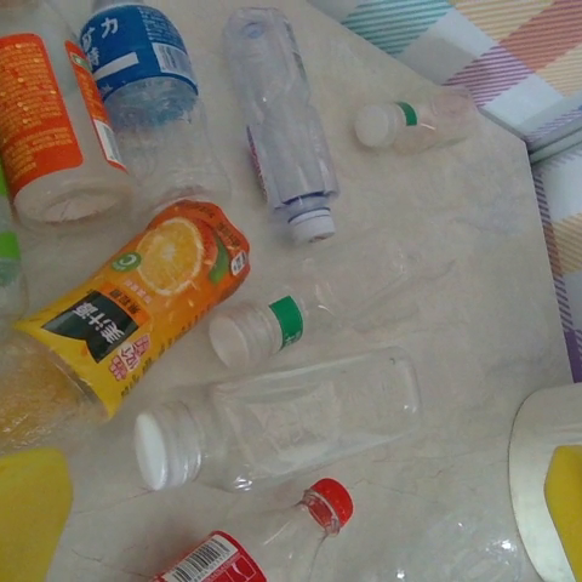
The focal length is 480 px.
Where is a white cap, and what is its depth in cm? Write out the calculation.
Location: (163, 448)
Edges: (158, 408), (177, 485)
Size in pixels = √((177 - 158)² + (485 - 408)²) = 79 px
Actual size ≈ 3.8 cm
Distance from the camera = focal length · actual size / size in pixels = 480 · 3.8 / 79 = 23.1 cm
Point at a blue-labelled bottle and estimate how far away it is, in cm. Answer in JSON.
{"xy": [147, 73], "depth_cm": 26.7}
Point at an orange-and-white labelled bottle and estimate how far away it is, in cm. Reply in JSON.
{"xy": [44, 115], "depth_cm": 22.6}
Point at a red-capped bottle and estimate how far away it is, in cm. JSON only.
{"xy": [286, 534], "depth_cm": 31.0}
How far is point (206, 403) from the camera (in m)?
0.229
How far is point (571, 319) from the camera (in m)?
0.711
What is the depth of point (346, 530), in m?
0.345
